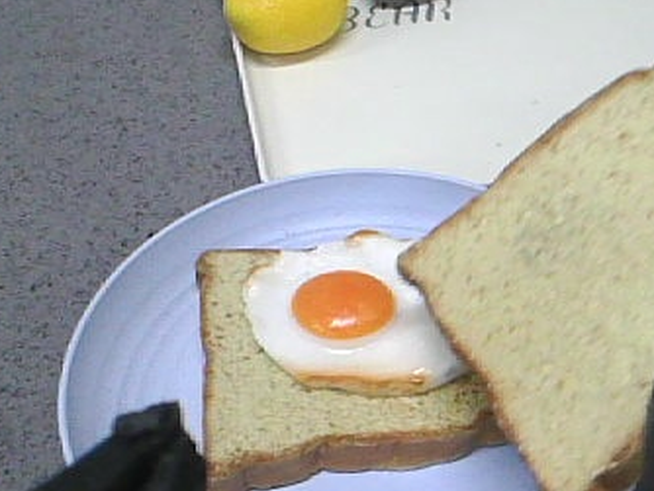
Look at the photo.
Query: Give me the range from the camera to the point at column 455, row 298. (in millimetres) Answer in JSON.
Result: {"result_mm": 311}
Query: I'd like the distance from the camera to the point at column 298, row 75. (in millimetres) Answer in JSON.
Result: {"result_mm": 566}
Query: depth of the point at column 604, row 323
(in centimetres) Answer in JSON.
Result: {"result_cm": 28.2}
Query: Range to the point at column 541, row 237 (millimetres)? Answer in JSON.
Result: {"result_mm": 303}
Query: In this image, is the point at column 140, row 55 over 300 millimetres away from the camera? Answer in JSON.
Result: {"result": true}
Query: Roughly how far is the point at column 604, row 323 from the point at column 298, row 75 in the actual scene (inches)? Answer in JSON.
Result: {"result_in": 12.8}
